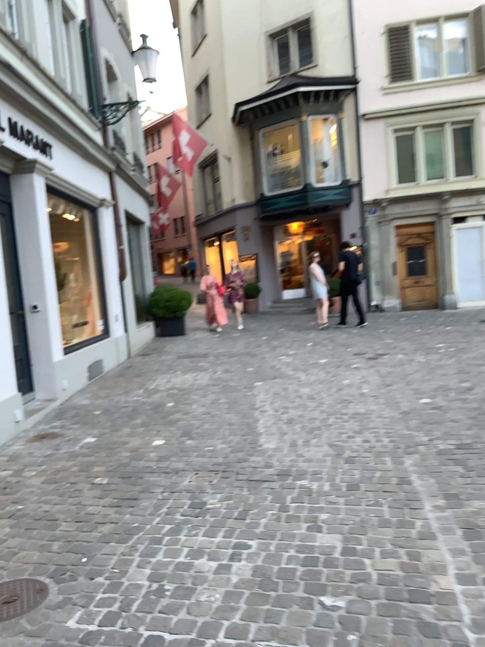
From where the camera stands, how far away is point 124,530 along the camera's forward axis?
286cm

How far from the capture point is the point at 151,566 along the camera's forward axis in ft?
8.22

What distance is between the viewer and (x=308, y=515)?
2896 millimetres

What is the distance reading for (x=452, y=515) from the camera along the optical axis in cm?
282

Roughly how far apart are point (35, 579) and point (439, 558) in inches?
71.9

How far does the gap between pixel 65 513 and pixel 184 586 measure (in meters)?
1.10

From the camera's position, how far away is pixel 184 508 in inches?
121

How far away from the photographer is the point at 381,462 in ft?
11.7

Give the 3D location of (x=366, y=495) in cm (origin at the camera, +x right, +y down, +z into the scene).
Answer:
(71, 102, 311)

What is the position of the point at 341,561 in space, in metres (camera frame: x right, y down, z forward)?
(0.45, 1.10, 2.44)

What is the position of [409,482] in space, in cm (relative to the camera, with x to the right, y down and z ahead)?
(100, 99, 324)

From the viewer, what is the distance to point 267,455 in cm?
386

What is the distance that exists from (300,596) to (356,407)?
9.42 ft

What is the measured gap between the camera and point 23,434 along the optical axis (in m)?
4.74

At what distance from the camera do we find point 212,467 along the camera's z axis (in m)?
3.68
